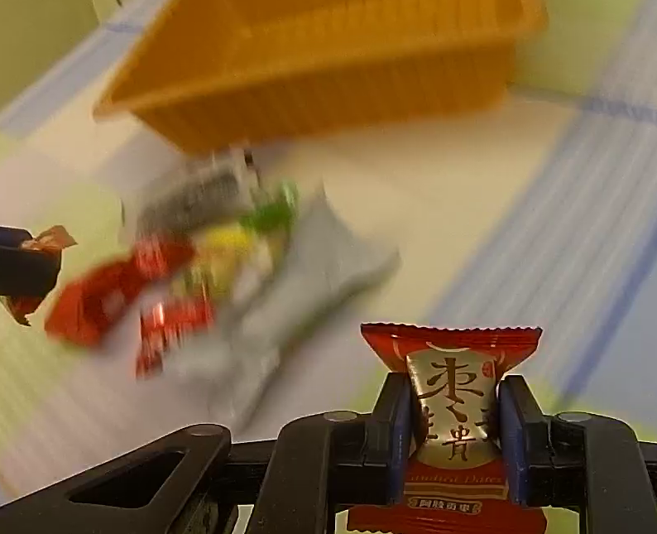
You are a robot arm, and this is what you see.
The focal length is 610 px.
> How far off is the surface at x=413, y=7 from whoever took this picture, in inches?
17.3 in
> How far off is the surface at x=236, y=246 from whoever took this picture, in inches?
12.6 in
> How far off is the surface at x=178, y=151 from whoever took this picture, in inches?
16.4 in
> How far off is the surface at x=276, y=488 from whoever took this picture, in inches?
3.0 in
> How far off is the surface at x=1, y=5 from whoever took this picture, in inches?
47.6 in
> How far off is the surface at x=602, y=2 from whoever took this picture, in inches?
15.2 in
> More than 30 in between the camera and the surface at x=304, y=86?
No
